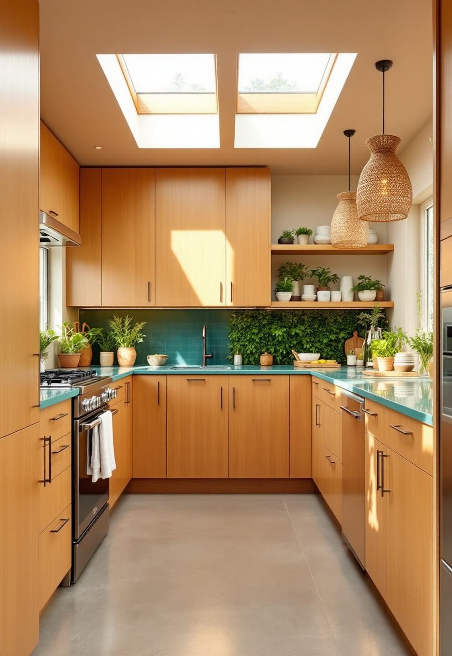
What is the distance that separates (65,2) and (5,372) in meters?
1.68

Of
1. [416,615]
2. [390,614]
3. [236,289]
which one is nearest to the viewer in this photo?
[416,615]

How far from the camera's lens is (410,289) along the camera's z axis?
4148 millimetres

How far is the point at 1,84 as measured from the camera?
5.55ft

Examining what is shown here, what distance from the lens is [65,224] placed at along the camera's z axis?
4.05 m

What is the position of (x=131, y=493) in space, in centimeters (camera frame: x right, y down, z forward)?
(-73, 128, 418)

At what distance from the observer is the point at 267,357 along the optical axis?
4656mm

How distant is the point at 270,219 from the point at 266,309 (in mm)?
778

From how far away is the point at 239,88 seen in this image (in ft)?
12.2

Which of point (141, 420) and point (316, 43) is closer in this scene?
point (316, 43)

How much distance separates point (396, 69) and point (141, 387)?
9.01ft

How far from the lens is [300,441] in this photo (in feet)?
13.6

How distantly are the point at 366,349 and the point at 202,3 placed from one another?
2.83 metres

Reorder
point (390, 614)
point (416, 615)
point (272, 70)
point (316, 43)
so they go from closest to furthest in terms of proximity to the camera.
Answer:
1. point (416, 615)
2. point (390, 614)
3. point (316, 43)
4. point (272, 70)

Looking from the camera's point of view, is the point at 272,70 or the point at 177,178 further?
the point at 177,178

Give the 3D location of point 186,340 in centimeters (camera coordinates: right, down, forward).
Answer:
(-36, 12, 482)

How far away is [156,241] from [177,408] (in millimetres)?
1389

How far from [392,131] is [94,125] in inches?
81.1

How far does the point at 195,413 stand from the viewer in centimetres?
416

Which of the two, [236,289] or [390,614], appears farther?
[236,289]

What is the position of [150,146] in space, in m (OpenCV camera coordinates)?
(-0.56, -1.35, 4.03)

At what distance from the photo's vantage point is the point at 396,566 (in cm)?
205

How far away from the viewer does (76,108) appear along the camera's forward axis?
337 centimetres
